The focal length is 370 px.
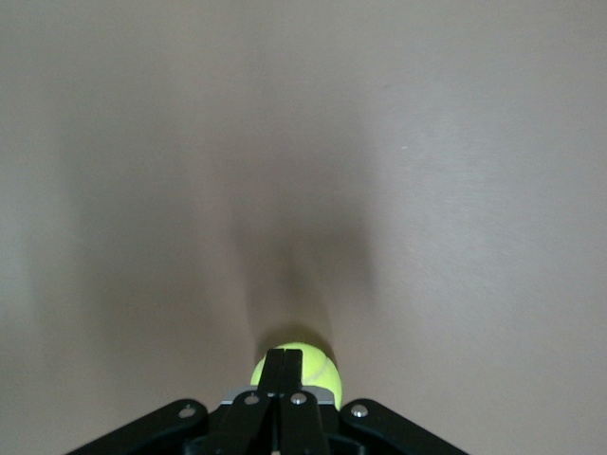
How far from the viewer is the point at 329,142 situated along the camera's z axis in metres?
0.279

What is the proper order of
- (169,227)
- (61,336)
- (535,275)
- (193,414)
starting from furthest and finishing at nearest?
1. (61,336)
2. (169,227)
3. (535,275)
4. (193,414)

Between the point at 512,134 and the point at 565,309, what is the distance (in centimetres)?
13.0

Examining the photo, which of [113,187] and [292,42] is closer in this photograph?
[292,42]

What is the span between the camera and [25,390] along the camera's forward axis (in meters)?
0.358

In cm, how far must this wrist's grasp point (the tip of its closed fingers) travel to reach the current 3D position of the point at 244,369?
16.3

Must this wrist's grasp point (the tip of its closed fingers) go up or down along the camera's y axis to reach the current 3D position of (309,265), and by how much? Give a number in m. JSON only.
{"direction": "up", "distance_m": 0.035}

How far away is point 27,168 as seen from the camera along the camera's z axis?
0.332 meters

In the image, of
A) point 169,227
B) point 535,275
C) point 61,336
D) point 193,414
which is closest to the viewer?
point 193,414

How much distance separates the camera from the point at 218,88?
291 mm

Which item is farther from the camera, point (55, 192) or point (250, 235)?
point (55, 192)

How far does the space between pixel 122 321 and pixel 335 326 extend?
19.2 centimetres

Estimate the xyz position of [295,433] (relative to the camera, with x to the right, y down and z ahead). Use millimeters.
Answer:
(-3, 52, 95)

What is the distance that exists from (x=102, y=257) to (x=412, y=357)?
27.8 centimetres

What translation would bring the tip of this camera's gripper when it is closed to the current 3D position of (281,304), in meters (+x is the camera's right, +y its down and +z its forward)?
(-0.010, -0.003, 0.135)

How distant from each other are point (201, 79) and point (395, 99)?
15.3 centimetres

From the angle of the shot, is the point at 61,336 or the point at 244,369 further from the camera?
the point at 61,336

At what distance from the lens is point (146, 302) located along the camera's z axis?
32.3 centimetres

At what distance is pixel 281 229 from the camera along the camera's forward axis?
293mm

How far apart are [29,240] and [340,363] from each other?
0.305 m

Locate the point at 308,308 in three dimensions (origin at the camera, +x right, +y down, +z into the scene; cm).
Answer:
(0.2, 6.2, 29.5)

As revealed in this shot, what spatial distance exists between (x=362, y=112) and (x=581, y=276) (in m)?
0.194

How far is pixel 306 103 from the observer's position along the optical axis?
27.9 cm

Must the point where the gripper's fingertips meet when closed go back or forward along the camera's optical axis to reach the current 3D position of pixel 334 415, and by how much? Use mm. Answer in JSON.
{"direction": "back", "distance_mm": 49}

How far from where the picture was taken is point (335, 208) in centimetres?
28.3

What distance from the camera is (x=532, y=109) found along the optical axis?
25.1 centimetres

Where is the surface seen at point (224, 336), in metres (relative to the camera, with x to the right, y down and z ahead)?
(-0.070, 0.090, 0.312)
